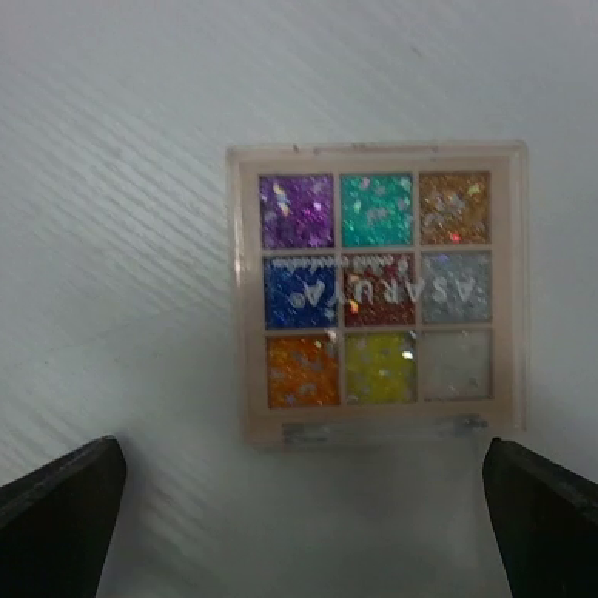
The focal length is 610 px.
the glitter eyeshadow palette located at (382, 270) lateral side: Right.
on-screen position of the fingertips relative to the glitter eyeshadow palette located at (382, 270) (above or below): Below.
